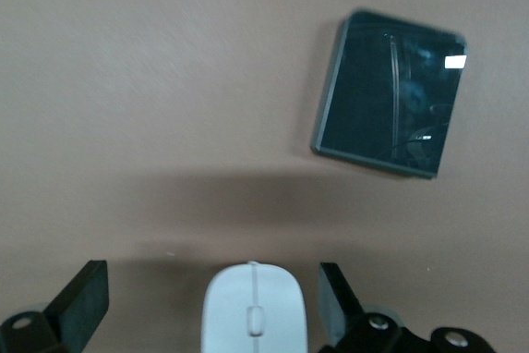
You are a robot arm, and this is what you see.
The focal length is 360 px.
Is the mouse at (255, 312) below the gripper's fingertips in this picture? Yes.
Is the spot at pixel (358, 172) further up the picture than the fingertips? Yes.
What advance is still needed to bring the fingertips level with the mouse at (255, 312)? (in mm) Still 21 mm.
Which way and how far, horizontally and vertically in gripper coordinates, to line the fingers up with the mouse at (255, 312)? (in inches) Go 0.8 in right and 1.3 in down.
